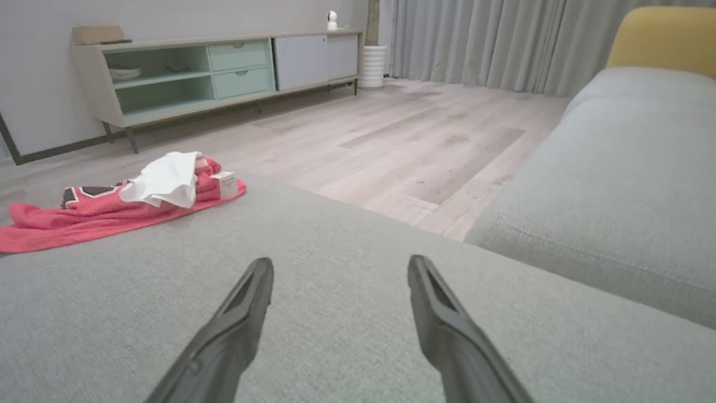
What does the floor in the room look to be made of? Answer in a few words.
Wood or wood-look planks
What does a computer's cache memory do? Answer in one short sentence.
It keeps frequently used data close to the processor so it can be reached quickly.
What's the camera-distance offset of the point at x=8, y=131 beyond the point at x=127, y=400? Give it in centimetres.
136.2
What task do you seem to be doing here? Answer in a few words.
Picking up or tidying clothes
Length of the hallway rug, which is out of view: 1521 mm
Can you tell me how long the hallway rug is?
The hallway rug is 1521 mm long.
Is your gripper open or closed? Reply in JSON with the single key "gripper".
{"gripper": "open"}
